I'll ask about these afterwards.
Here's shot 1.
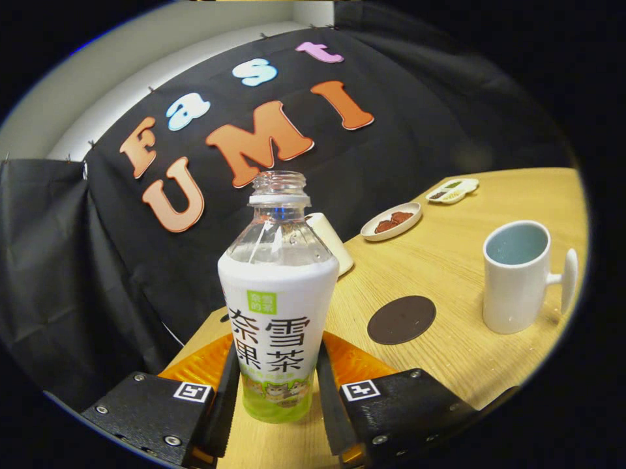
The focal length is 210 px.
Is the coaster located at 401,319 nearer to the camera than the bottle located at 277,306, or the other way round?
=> Of the coaster located at 401,319 and the bottle located at 277,306, the one nearer the lens is the bottle.
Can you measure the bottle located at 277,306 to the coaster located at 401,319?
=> The estimated distance from the coaster located at 401,319 to the bottle located at 277,306 is 228 mm.
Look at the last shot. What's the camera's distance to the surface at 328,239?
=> In camera coordinates, the surface at 328,239 has a depth of 456 mm.
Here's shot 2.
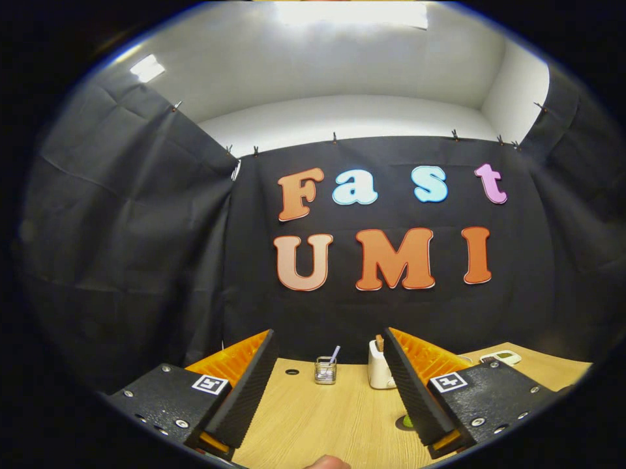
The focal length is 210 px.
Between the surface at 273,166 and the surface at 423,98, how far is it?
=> distance from the surface at 423,98 to the surface at 273,166 is roughly 2507 mm
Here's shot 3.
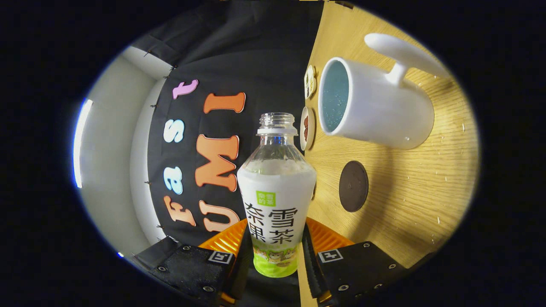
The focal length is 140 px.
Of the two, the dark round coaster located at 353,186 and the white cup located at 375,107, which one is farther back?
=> Of the dark round coaster located at 353,186 and the white cup located at 375,107, the camera is farther from the dark round coaster.
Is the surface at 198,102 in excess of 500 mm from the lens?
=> Yes
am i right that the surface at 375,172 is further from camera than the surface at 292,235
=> Yes
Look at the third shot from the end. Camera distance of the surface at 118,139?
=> The surface at 118,139 lies at roughly 703 mm from the camera.
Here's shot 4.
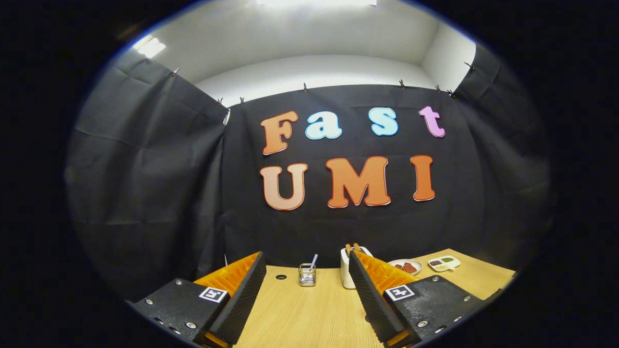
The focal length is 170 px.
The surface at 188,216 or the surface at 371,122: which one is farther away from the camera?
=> In this photo, of the surface at 188,216 and the surface at 371,122, the more distant one is the surface at 371,122.
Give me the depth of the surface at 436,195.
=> The z-distance from the camera to the surface at 436,195 is 776 mm.
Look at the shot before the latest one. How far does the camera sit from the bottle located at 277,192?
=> The distance between the lens and the bottle located at 277,192 is 83 mm.
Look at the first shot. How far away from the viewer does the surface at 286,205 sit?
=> The distance from the camera to the surface at 286,205 comes out to 94 mm.
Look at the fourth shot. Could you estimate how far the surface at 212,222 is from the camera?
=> Relative to the camera, the surface at 212,222 sits at a depth of 819 mm.
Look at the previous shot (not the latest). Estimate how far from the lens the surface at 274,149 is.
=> Looking through the camera, the surface at 274,149 is about 96 mm away.
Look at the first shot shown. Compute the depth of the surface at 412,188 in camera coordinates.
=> From the lens, the surface at 412,188 is about 776 mm away.
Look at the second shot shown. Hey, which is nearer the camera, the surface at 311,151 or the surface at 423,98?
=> The surface at 311,151 and the surface at 423,98 differ in depth, and the closer of them is the surface at 311,151.
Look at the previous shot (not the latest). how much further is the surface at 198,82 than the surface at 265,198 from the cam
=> The front-to-back separation from the surface at 265,198 back to the surface at 198,82 is 731 mm.
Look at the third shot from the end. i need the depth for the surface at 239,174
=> The z-distance from the camera to the surface at 239,174 is 1286 mm.
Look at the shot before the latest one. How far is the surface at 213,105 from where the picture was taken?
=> The distance from the camera to the surface at 213,105 is 784 mm.
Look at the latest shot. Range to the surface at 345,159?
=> Along the camera's viewing axis, the surface at 345,159 is 914 mm out.
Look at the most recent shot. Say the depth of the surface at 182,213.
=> The camera is separated from the surface at 182,213 by 652 mm.
